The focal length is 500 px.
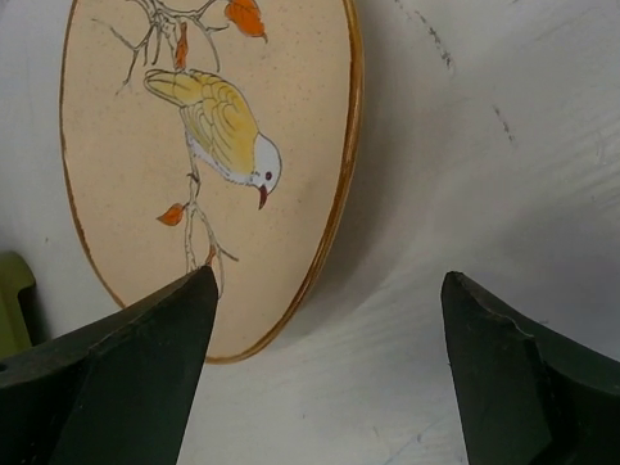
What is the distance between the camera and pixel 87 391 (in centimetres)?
8.1

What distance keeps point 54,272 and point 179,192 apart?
17.6cm

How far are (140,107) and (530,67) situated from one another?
0.623 ft

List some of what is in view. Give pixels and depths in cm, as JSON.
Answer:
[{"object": "tan bird plate", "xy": [209, 120], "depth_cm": 22.3}]

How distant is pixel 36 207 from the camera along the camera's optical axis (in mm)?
376

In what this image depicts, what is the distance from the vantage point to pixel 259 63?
201 millimetres

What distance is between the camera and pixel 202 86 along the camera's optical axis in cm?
22.5

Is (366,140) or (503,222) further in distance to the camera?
(366,140)

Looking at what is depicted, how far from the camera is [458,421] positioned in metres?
0.169

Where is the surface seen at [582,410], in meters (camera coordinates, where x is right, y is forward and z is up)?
(0.034, 0.060, -0.022)

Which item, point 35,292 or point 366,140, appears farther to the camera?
point 35,292

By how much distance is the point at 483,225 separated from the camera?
0.156 metres

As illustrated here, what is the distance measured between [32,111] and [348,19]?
0.301 m

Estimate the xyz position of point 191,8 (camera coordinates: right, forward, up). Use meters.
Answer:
(-0.052, 0.226, 0.100)

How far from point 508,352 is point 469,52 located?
104mm

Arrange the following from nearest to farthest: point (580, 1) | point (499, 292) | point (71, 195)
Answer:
point (580, 1) < point (499, 292) < point (71, 195)

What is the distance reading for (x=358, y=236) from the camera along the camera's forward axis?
189mm

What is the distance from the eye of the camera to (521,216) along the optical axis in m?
0.148
